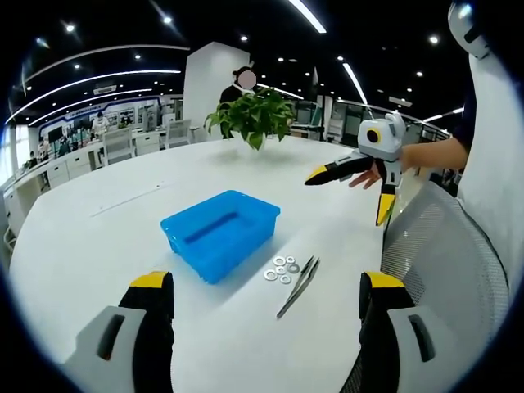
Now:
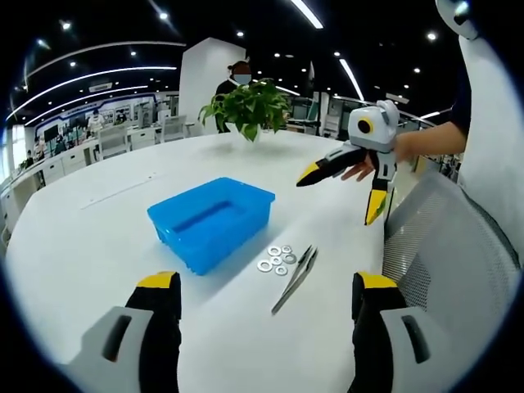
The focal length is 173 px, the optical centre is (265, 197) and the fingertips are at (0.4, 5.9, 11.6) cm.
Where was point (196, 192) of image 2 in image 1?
[206, 205]
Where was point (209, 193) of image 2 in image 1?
[218, 206]
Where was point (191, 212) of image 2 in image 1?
[201, 223]
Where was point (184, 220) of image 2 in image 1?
[195, 231]
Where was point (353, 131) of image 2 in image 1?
[362, 140]
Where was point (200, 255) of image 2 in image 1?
[211, 265]
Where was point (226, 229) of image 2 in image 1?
[236, 243]
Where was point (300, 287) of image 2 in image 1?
[302, 294]
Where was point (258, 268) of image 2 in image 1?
[264, 277]
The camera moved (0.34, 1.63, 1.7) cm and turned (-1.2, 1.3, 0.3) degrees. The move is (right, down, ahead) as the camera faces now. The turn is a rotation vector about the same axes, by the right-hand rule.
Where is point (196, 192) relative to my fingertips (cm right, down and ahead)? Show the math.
In image 1: (206, 205)
Lens distortion: small
With the camera's turn undone = (206, 205) rotated by (1.2, -1.3, -0.3) degrees = (202, 202)
Parallax in y = 202 - 192 = 10 px
Pixels from centre = 202 - 197 = 5 px
Depth = (focal length * move down - pixels from centre * move ahead) / parallax = (173 * 1.63 - 5 * 1.7) / 10 = (281.99 - 8.5) / 10 = 273.49 / 10 = 27.3 cm
Right of the camera ~ -11.5 cm
Down from the camera ~ -0.8 cm
Offset = (right, down, depth) - fingertips = (-11.5, -0.8, 27.3) - (0.4, 5.9, 11.6) = (-11.9, -6.7, 15.7) cm
If I closed now, would that point be between the fingertips? no
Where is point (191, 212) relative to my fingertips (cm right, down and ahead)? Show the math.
In image 1: (201, 223)
Lens distortion: small
With the camera's turn undone = (201, 223) rotated by (1.2, -1.3, -0.3) degrees = (197, 220)
Parallax in y = 220 - 212 = 8 px, too small to triangulate
Depth by eye ~ 27.7 cm
Right of the camera ~ -12.6 cm
Down from the camera ~ 2.6 cm
Offset = (right, down, depth) - fingertips = (-12.6, 2.6, 27.7) - (0.4, 5.9, 11.6) = (-13.0, -3.3, 16.1) cm
If I closed now, would that point be between the fingertips? no
